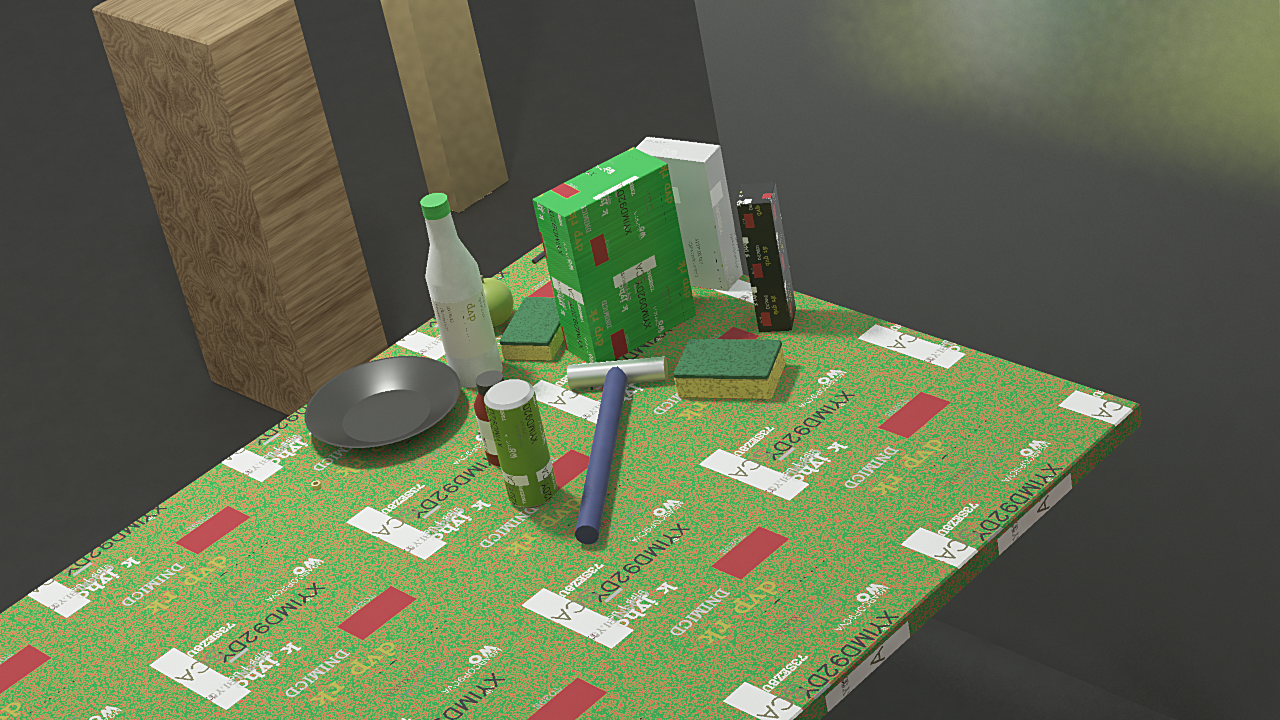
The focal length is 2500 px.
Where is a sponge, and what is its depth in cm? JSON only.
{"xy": [729, 368], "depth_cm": 272.6}
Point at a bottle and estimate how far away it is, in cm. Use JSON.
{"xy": [458, 297], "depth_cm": 277.9}
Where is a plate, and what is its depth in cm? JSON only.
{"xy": [382, 401], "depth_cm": 284.6}
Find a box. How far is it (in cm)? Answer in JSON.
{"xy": [701, 210], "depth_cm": 287.1}
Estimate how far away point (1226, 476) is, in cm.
297.4
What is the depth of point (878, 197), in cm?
314.6
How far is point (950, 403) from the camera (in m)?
2.657
